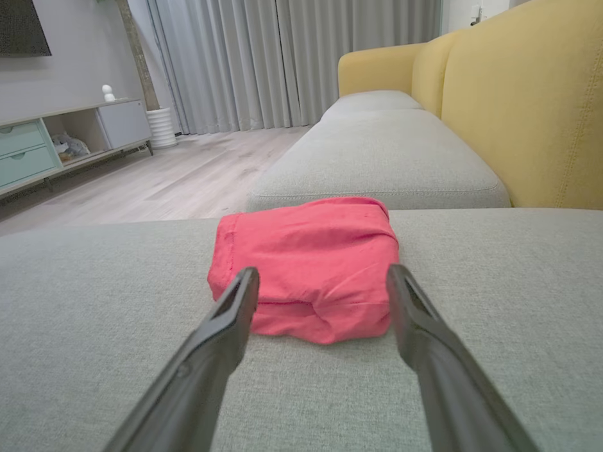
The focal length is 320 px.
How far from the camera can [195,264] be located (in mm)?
367

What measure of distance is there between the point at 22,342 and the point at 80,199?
2090mm

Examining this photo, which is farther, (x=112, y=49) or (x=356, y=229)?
(x=112, y=49)

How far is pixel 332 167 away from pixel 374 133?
1.056 feet

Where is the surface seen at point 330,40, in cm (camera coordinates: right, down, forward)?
(29.2, -187.2, 330.4)

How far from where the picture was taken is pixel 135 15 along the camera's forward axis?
3.38 m

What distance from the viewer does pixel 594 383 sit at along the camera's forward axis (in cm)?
17.2

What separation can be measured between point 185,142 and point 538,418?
382.3 centimetres

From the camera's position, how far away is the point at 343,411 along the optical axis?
7.10 inches

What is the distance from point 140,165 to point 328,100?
2.01 m

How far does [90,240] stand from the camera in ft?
1.51

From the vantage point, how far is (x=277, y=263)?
0.853 ft

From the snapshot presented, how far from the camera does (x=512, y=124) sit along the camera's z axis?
2.136 ft

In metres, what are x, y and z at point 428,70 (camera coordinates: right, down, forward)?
(0.681, -0.832, 1.708)

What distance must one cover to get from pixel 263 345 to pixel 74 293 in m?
0.23

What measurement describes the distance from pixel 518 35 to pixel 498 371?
76.7cm

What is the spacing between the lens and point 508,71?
697mm

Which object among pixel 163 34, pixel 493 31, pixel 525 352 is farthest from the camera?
pixel 163 34

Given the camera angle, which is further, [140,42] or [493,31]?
[140,42]

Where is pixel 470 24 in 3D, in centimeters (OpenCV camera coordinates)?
(107.4, -128.6, 201.4)

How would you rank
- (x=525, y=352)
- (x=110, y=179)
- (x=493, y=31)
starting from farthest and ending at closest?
1. (x=110, y=179)
2. (x=493, y=31)
3. (x=525, y=352)

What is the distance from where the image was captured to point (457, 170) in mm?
642

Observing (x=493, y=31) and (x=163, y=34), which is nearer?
(x=493, y=31)
